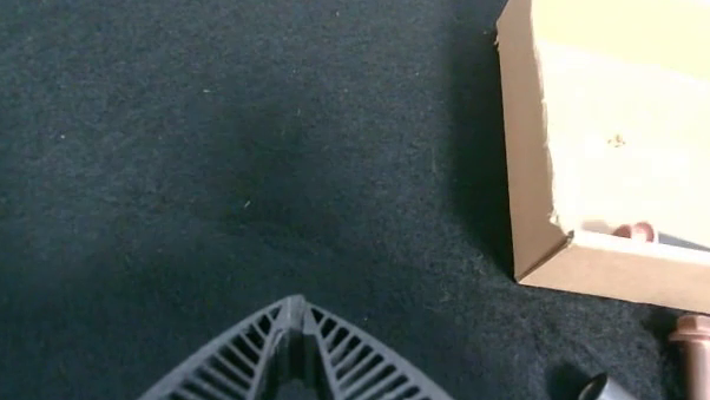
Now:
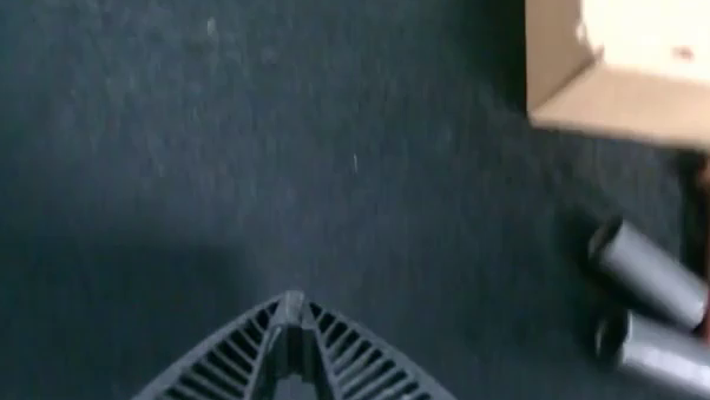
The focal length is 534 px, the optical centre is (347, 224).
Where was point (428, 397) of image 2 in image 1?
on the gripper
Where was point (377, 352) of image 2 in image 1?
on the gripper
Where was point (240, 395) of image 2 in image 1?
on the gripper
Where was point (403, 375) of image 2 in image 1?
on the gripper
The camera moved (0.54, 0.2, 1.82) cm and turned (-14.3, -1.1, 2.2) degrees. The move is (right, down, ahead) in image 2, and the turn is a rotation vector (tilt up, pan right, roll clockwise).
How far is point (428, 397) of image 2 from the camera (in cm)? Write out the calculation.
Same point in image 1: it moves with the camera, so can't triangulate
Depth ≈ 9.4 cm
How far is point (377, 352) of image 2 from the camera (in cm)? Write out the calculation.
Same point in image 1: it moves with the camera, so can't triangulate
Depth ≈ 10.7 cm
